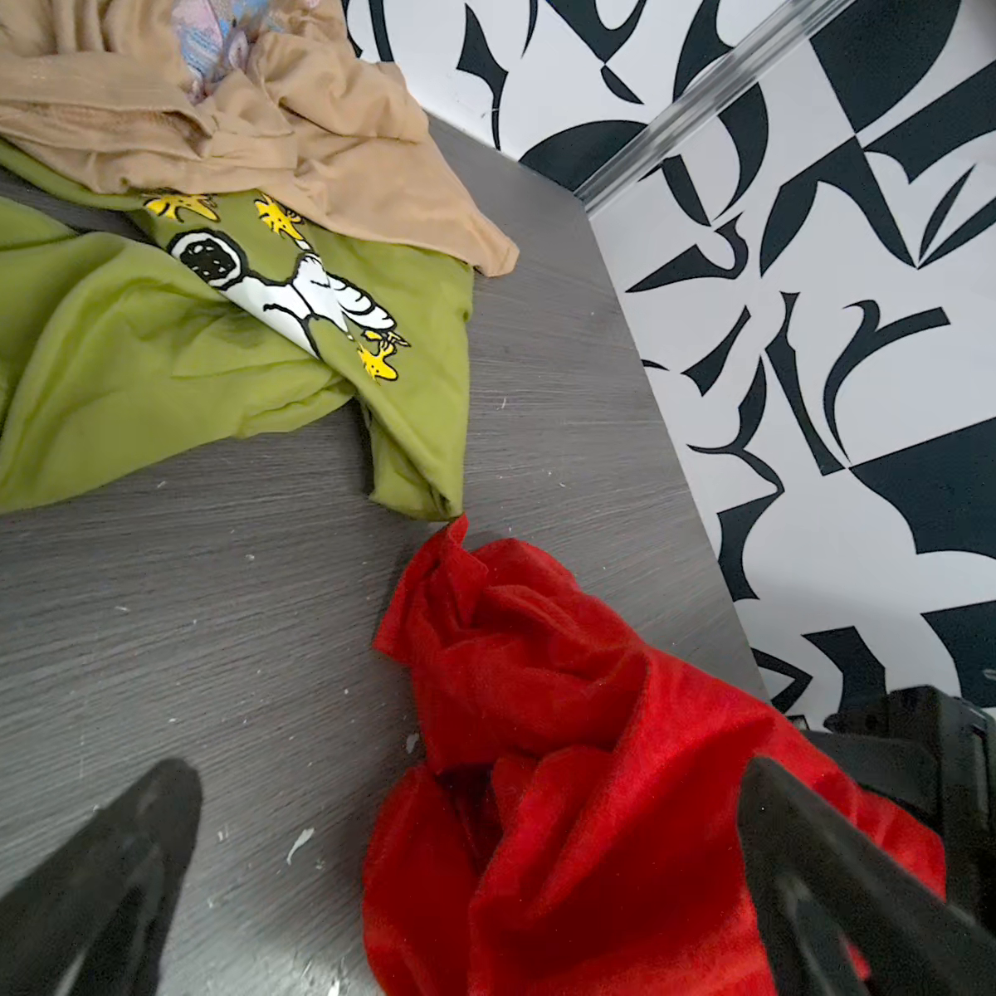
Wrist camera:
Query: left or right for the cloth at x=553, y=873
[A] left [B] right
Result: B
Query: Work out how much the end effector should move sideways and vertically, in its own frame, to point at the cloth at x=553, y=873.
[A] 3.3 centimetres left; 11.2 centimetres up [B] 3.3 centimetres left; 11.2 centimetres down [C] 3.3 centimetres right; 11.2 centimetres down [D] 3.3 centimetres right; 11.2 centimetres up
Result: C
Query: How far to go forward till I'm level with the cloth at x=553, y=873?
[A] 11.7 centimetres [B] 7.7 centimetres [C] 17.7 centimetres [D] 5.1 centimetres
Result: D
